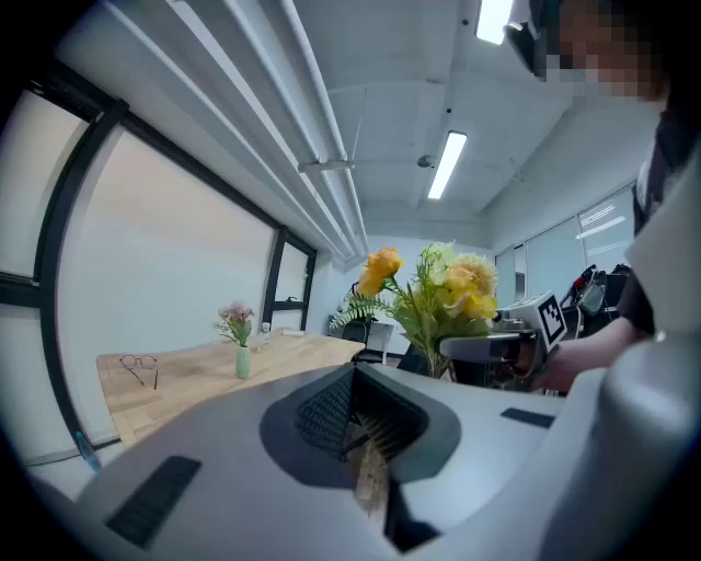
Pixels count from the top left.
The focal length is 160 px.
Q1. Quick one: the spot at (479, 183) or the spot at (494, 251), which is farther out from the camera? Answer in a sentence.
A1. The spot at (494, 251), it's more distant.

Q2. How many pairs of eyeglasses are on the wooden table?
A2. There is one pair of eyeglasses on the table.

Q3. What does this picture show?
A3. It shows a wide-angle view from a gripper in a room, with a bouquet of yellow, orange and pale flowers in front and a wooden table to the left.

Q4. Give me the depth of the vase seen at (242, 359). Tell me briefly.
A4. Looks like 0.510 m.

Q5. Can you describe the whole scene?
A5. A fisheye camera looks over a grey gripper into a bright room with white walls, ceiling lights and large dark-framed windows. On the left, a wooden table holds glasses and a small green vase of pinkish flowers, while a bouquet with yellow and orange blooms stands near the middle. On the right, a person in dark clothing is beside a device with a black-and-white square marker.

Q6. I'm wondering how far the spot at (494, 251) is from the vase seen at (242, 359). Tell me briefly.
A6. Looks like 4.255 m.

Q7. How far is the spot at (337, 132) from me, looking through this camera? Answer in a sentence.
A7. The depth is 0.794 m.

